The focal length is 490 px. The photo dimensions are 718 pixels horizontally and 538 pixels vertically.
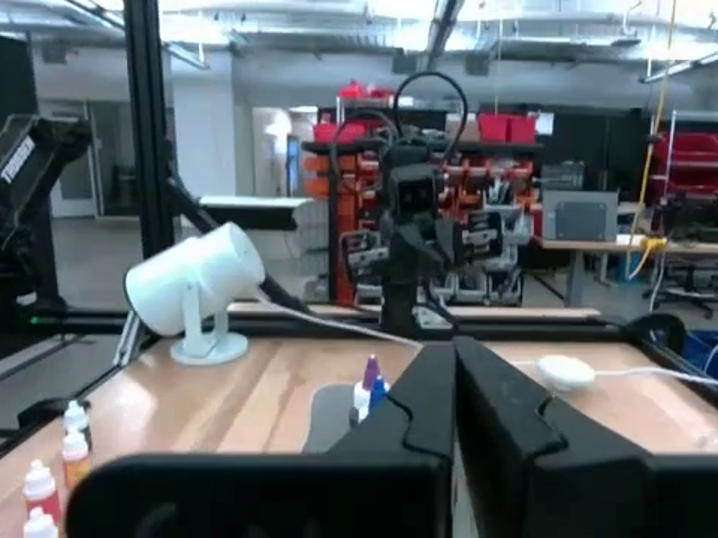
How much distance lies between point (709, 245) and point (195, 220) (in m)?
2.398

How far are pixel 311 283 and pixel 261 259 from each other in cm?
203.8

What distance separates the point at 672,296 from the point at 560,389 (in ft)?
11.277

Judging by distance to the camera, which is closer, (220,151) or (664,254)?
(664,254)

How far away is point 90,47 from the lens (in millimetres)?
4536

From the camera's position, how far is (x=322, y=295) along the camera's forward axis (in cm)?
272.7

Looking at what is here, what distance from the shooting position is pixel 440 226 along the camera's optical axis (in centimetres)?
52.3

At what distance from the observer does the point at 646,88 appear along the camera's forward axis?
4.232 meters

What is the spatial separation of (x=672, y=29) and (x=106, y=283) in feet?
15.803

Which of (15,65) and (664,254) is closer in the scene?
(664,254)

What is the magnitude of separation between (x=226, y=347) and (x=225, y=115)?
4.441m

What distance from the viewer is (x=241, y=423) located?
511 mm

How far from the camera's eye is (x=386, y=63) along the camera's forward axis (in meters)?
4.554

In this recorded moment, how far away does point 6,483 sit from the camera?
42.6cm

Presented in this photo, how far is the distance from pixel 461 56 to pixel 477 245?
436.7 centimetres

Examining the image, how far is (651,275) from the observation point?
3.370 metres

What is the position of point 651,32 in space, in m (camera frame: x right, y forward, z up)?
(2.590, 4.065, 2.102)

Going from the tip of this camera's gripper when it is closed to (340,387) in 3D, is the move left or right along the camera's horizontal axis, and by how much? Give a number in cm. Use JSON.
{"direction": "left", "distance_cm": 3.5}

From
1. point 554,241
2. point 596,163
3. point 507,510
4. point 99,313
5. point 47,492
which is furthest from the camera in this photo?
point 596,163

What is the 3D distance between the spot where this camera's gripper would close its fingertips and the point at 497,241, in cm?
46.9

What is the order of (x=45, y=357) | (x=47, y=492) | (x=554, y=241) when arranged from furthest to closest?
(x=45, y=357), (x=554, y=241), (x=47, y=492)

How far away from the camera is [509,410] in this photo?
6.7cm

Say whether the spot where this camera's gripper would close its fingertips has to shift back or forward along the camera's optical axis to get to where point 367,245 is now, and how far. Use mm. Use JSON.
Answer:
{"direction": "forward", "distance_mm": 430}

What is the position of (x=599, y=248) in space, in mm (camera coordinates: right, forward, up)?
(1068, 2069, 90)

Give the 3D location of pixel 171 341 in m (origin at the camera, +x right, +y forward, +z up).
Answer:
(-0.275, 0.747, -0.108)

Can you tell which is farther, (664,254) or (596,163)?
(596,163)

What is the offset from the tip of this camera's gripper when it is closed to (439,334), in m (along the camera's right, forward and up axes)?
(0.103, 0.627, -0.080)
